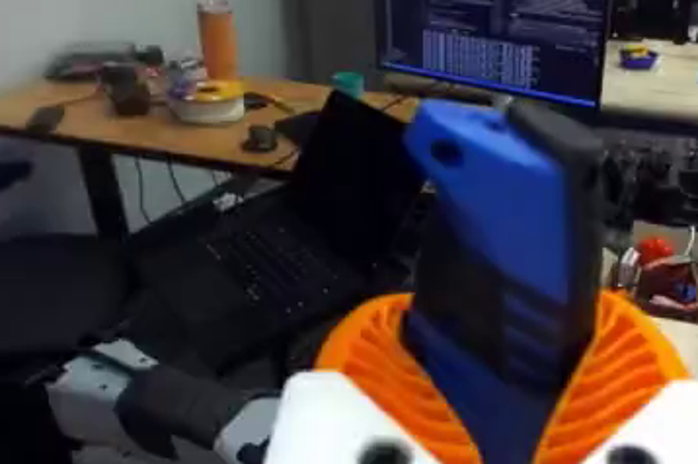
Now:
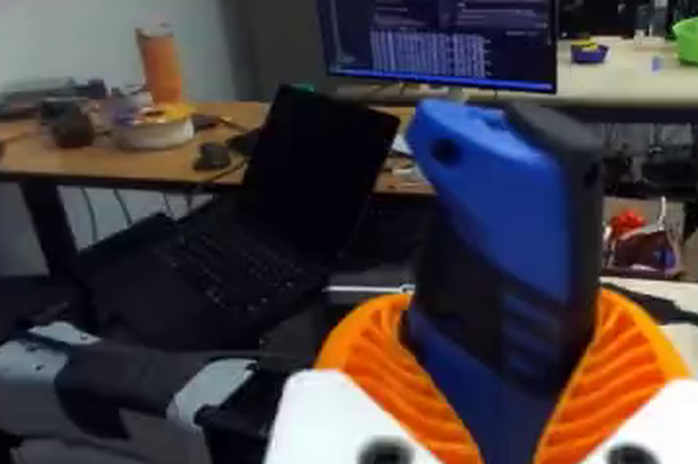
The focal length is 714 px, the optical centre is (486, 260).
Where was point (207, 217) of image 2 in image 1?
[253, 212]
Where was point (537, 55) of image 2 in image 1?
[584, 71]
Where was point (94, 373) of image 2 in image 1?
[151, 400]
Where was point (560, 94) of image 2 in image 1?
[603, 103]
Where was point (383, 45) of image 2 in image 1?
[433, 45]
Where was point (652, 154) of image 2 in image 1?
[691, 163]
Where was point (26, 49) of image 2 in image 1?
[90, 11]
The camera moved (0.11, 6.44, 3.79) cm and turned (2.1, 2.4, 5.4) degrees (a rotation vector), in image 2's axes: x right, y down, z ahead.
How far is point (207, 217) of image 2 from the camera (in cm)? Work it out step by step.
In image 1: (253, 212)
Lens distortion: small
Without the rotation = (253, 212) rotated by (-2.1, -2.4, -5.4) degrees = (217, 262)
Disparity in y = 262 - 217 = 45 px
Pixels from centre = 262 - 260 = 2 px
Depth = (focal length · move down - pixels from centre · move ahead) / disparity = (714 · 6.44 - 2 · 3.79) / 45 = (4598.16 - 7.58) / 45 = 4590.58 / 45 = 102.0 cm
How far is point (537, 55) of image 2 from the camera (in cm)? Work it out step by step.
In image 1: (584, 71)
Lens distortion: small
Without the rotation = (584, 71) rotated by (-2.1, -2.4, -5.4) degrees = (536, 93)
Disparity in y = 93 - 55 = 38 px
Pixels from centre = 93 - 260 = -167 px
Depth = (focal length · move down - pixels from centre · move ahead) / disparity = (714 · 6.44 - (-167) · 3.79) / 38 = (4598.16 - (-632.93)) / 38 = 5231.09 / 38 = 137.7 cm
